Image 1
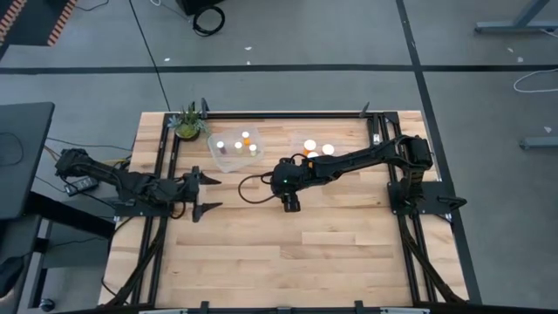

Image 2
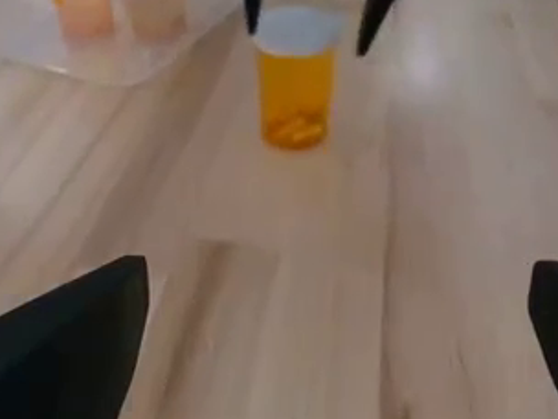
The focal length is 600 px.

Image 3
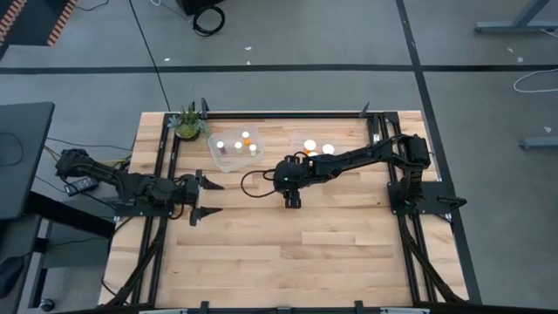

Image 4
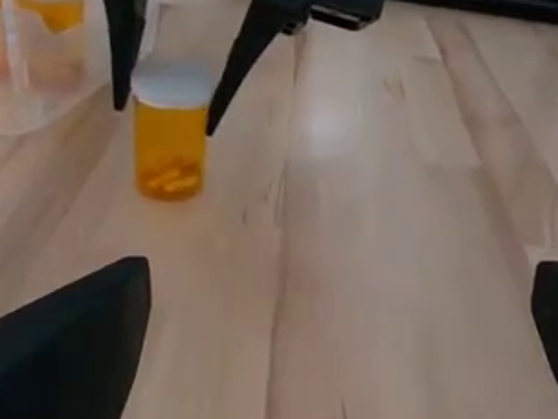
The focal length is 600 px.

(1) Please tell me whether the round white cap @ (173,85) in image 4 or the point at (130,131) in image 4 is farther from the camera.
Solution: The point at (130,131) in image 4 is further away.
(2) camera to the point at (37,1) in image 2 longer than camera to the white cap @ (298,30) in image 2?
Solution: Yes.
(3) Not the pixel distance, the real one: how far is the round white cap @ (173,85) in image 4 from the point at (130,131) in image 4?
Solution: About 3.9 inches.
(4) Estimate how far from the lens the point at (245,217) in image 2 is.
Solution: The camera is 11.6 inches from the point at (245,217) in image 2.
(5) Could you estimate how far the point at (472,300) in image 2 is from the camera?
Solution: Somewhere near 10.1 inches.
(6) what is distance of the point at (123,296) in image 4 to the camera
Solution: Somewhere near 3.8 inches.
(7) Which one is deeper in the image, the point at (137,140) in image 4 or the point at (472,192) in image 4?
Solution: The point at (472,192) in image 4, by depth.
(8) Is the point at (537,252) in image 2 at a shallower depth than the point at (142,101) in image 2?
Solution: Yes.
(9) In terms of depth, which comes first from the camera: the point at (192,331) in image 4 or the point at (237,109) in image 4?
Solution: That's the point at (192,331) in image 4.
